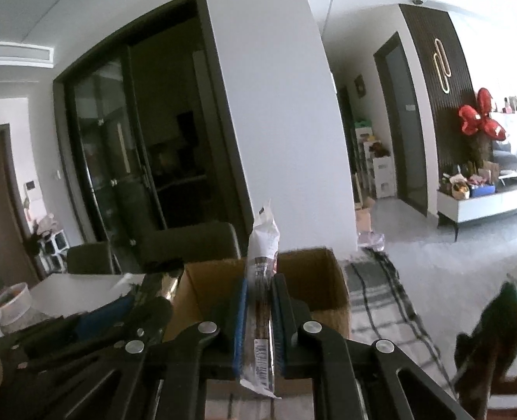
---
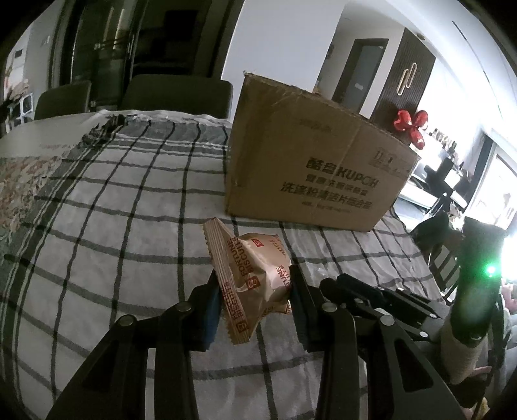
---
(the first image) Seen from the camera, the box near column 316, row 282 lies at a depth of 34 cm.
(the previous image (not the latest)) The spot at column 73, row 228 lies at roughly 168 cm from the camera.
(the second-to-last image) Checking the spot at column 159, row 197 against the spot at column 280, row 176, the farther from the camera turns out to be the spot at column 159, row 197.
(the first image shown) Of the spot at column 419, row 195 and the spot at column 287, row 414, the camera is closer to the spot at column 287, row 414.
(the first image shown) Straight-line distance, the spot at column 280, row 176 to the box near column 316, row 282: 103 cm.
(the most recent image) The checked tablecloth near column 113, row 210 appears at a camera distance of 19 cm.
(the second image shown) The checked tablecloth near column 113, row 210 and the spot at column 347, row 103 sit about 326 cm from each other.
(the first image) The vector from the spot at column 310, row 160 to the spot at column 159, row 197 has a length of 108 cm.
